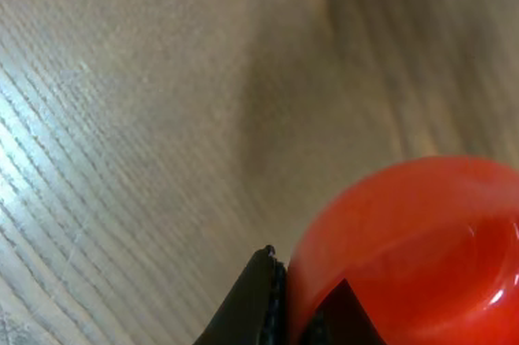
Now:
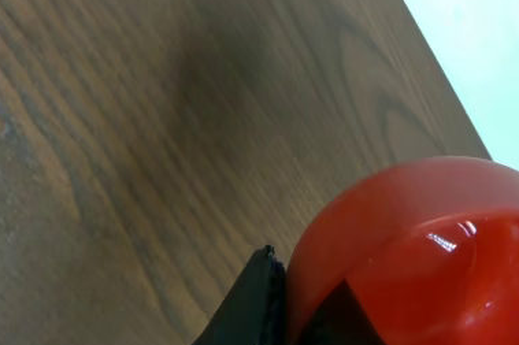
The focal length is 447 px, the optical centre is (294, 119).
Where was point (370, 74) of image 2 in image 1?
out of view
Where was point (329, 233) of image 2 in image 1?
on the gripper
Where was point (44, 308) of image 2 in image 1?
[292, 127]
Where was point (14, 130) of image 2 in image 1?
out of view
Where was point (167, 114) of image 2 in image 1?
out of view
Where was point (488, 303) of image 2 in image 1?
moved
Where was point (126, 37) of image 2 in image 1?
out of view
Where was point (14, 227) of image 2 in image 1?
[269, 37]
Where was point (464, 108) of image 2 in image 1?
out of view
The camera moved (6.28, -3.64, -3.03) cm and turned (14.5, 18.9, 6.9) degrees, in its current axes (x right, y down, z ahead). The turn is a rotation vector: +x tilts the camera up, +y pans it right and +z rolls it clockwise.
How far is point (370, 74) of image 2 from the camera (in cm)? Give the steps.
Same point in image 1: out of view, so can't triangulate
Estimated depth ≈ 40.2 cm
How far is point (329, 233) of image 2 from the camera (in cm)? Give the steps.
Same point in image 1: it moves with the camera, so can't triangulate
Estimated depth ≈ 8.4 cm
